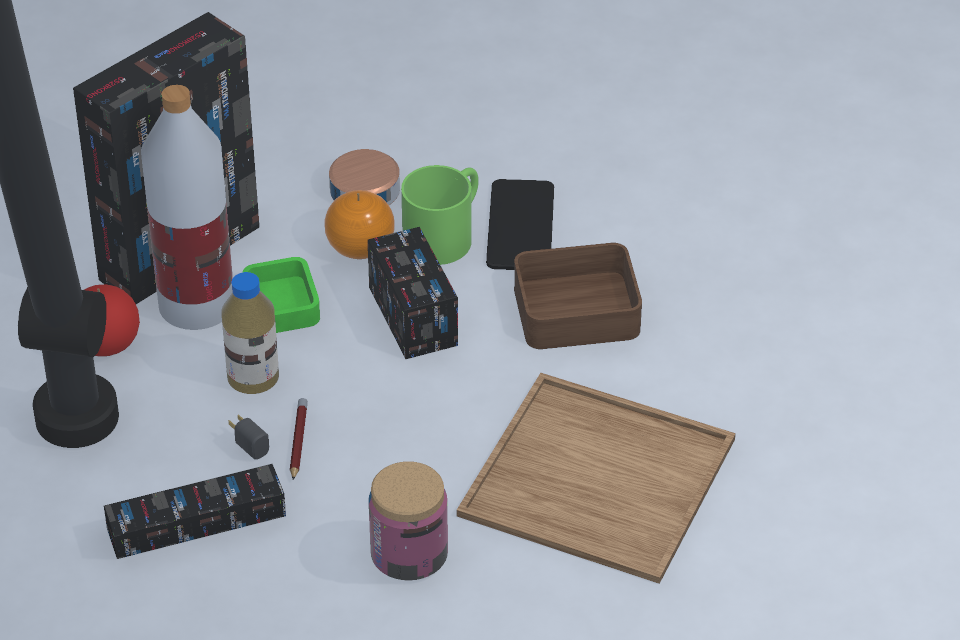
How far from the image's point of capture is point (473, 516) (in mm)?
2840

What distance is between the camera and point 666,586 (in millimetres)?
2781

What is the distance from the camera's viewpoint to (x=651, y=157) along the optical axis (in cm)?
328.3

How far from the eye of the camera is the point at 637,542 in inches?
111.06

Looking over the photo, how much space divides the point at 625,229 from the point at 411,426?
41.2 centimetres

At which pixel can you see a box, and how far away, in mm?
[128, 122], 2921 mm

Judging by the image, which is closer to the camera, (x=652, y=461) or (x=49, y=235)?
(x=49, y=235)

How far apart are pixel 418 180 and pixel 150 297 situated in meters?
0.34

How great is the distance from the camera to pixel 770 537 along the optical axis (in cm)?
283.0

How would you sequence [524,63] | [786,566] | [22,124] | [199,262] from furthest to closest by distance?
[524,63] → [199,262] → [786,566] → [22,124]

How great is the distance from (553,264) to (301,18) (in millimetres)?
597

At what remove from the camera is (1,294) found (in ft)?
10.19

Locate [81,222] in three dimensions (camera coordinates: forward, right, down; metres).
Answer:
(3.196, -0.477, -0.117)

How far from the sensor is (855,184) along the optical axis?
3246 mm

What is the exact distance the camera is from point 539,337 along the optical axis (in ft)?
9.93

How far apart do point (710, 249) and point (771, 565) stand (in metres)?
0.50

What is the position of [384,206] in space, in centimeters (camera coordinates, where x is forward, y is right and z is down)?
(311.8, -11.2, -13.3)

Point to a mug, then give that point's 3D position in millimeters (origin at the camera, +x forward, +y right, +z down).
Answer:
[440,208], at (3184, -47, -133)

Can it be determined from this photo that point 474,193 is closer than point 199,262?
No
